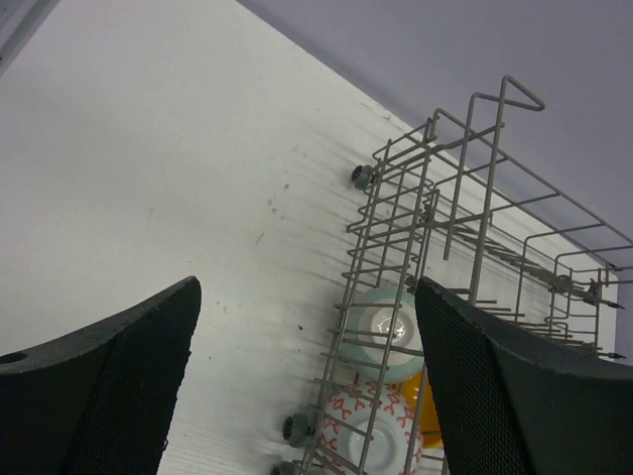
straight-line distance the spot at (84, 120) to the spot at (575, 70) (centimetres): 55.3
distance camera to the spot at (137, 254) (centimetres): 41.6
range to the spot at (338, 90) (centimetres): 57.7
